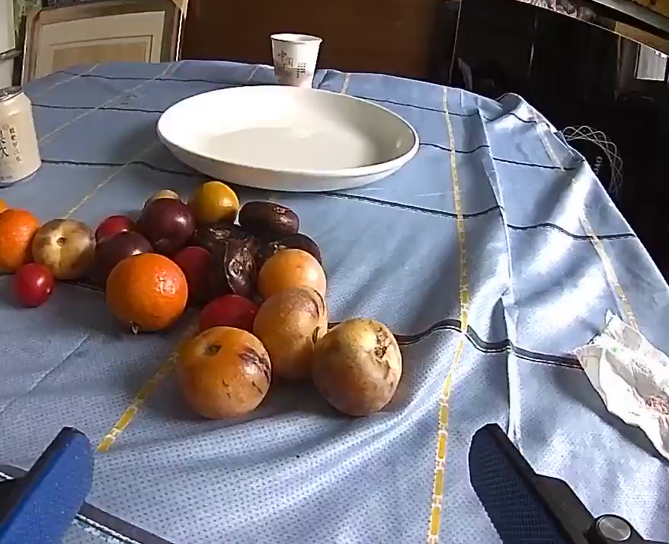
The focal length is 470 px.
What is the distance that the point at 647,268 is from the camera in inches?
13.77

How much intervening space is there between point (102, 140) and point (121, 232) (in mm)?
261

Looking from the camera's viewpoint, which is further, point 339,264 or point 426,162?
point 426,162

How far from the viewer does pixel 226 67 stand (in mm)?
744

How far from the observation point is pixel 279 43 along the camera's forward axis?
1.976 feet

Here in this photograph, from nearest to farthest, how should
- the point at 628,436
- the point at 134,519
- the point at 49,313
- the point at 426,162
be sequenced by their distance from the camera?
1. the point at 134,519
2. the point at 628,436
3. the point at 49,313
4. the point at 426,162

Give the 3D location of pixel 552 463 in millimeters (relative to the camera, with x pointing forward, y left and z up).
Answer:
(206, -113, -94)

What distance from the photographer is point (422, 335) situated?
0.267 meters

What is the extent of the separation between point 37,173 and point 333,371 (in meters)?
0.379

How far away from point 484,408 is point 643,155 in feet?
4.825

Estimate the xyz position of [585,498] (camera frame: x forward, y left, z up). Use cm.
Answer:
(18.9, -12.8, -10.8)

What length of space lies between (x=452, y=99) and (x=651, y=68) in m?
0.997

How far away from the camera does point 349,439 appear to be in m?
0.201

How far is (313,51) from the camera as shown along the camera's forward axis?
61.8cm

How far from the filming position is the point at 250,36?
4.446ft

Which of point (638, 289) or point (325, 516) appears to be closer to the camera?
point (325, 516)

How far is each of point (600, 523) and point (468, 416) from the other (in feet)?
0.539

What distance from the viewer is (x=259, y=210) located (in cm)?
30.7

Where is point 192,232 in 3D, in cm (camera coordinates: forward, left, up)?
(30.0, 9.3, 2.7)

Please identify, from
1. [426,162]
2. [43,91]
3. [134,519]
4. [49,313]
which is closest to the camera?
[134,519]

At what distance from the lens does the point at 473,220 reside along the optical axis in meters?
0.388

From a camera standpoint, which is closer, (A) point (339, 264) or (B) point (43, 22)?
(A) point (339, 264)

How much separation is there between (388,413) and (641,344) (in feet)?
0.663
